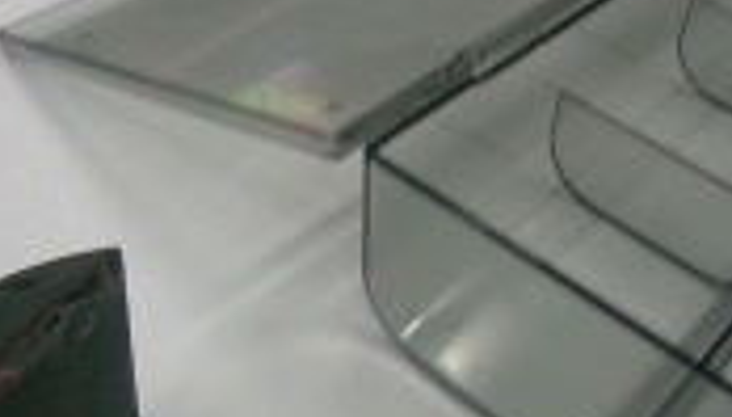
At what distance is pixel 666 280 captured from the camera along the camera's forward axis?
19.3 centimetres

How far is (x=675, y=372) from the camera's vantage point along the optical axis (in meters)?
0.125

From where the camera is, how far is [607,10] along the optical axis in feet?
0.637

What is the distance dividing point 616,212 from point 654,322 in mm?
32

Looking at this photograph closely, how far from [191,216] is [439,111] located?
6.8 cm

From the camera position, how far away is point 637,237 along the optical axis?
0.662 feet

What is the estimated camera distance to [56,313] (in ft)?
0.268

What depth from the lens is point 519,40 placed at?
0.574 feet

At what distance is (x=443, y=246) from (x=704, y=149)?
0.349 feet

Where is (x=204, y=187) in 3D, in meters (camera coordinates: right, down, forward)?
(-0.036, -0.004, 0.211)

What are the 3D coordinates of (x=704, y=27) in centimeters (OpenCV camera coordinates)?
(8.9, -4.7, 23.6)

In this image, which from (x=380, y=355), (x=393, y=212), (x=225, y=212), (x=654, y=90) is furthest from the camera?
(x=654, y=90)

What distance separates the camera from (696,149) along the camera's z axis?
224mm

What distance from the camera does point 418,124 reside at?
16.0cm

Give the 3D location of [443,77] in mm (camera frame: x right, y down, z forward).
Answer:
(15, -23, 167)

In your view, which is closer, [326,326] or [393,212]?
[393,212]

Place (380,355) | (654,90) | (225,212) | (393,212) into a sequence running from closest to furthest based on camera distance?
(393,212) → (380,355) → (225,212) → (654,90)

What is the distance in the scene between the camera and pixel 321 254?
0.647ft

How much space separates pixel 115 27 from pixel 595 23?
0.426 ft

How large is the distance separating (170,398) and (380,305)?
0.043m

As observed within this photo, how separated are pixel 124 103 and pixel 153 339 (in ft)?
0.242

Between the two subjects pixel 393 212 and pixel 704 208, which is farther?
pixel 704 208

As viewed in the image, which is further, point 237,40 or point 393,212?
point 237,40
